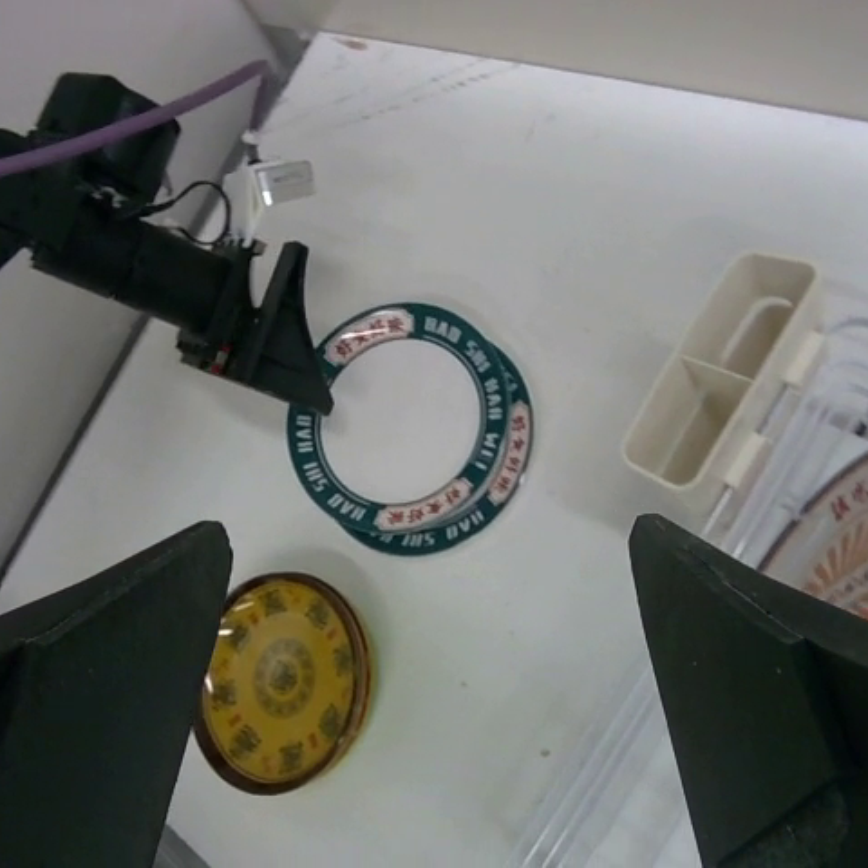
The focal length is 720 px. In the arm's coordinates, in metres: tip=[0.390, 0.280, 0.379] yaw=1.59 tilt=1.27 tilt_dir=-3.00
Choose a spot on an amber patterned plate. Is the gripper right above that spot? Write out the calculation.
Amber patterned plate: at (288, 679)
Going straight down, the gripper lands at: (649, 653)
Offset right in the picture ≈ -0.252 m
Offset up in the picture ≈ -0.009 m
Picture right, in the arm's axes = (cos(yaw), sin(yaw)) = (cos(1.59), sin(1.59)) = (-0.019, 1.000)
Picture up, in the arm's axes = (-sin(yaw), cos(yaw)) = (-1.000, -0.019)
Move = offset right · picture right + offset up · picture up = -0.252 · (-0.019, 1.000) + (-0.009) · (-1.000, -0.019) = (0.014, -0.252) m
Target = tip + move = (0.390, 0.280) + (0.014, -0.252) = (0.404, 0.028) m
Length of the move = √(0.014² + (-0.252)²) = 0.252 m
Lined up (within 0.02 m)? 0.252 ≥ 0.02, so no
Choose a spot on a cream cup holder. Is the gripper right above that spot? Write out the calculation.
Cream cup holder: at (753, 342)
Going straight down, the gripper lands at: (649, 653)
Offset right in the picture ≈ 0.084 m
Offset up in the picture ≈ 0.138 m
Picture right, in the arm's axes = (cos(yaw), sin(yaw)) = (cos(1.59), sin(1.59)) = (-0.019, 1.000)
Picture up, in the arm's axes = (-sin(yaw), cos(yaw)) = (-1.000, -0.019)
Move = offset right · picture right + offset up · picture up = 0.084 · (-0.019, 1.000) + 0.138 · (-1.000, -0.019) = (-0.140, 0.081) m
Target = tip + move = (0.390, 0.280) + (-0.140, 0.081) = (0.250, 0.361) m
Length of the move = √((-0.140)² + 0.081²) = 0.162 m
Lined up (within 0.02 m)? 0.162 ≥ 0.02, so no
